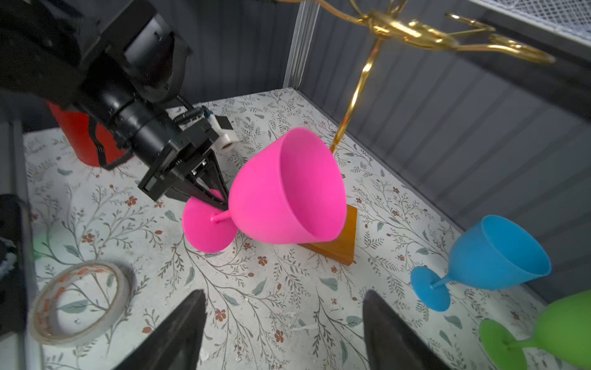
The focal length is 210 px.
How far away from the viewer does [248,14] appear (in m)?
0.57

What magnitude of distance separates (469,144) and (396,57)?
0.26m

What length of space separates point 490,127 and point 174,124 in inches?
23.22

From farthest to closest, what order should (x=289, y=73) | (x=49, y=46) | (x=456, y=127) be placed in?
1. (x=289, y=73)
2. (x=456, y=127)
3. (x=49, y=46)

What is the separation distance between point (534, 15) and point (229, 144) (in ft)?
1.45

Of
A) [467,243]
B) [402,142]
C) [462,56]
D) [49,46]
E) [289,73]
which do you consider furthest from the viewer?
[289,73]

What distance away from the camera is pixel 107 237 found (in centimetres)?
32.2

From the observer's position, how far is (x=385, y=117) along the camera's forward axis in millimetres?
617

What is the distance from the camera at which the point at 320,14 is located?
2.139ft

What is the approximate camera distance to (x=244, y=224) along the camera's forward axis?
0.544 feet

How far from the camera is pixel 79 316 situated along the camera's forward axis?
0.26m

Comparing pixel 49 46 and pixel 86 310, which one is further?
pixel 86 310

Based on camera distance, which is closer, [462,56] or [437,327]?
[437,327]

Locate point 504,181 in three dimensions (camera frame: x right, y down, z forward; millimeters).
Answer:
(443, -6, 472)

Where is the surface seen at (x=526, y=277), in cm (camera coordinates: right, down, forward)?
(28.1, 10.5, 27.4)

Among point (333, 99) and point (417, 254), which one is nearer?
point (417, 254)

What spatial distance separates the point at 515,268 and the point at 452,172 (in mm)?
316

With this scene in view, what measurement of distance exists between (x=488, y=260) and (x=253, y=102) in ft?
2.07

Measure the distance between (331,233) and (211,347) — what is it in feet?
0.79

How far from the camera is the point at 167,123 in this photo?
0.766 feet

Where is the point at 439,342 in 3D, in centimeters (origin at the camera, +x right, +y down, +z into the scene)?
(23.3, 23.7, 35.9)

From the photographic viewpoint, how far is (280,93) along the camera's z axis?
28.93 inches

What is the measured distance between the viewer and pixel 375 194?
53.7cm
